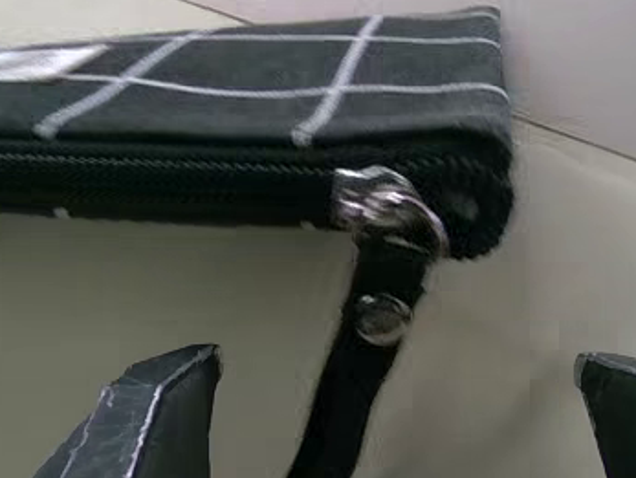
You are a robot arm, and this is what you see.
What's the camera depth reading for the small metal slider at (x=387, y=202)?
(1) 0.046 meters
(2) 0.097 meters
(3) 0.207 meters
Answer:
2
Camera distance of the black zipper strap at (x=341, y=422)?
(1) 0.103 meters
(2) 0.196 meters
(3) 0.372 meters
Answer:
1
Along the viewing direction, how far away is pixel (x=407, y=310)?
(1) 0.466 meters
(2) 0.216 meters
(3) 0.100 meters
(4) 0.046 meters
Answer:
3
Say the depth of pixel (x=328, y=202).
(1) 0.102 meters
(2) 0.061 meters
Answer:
1
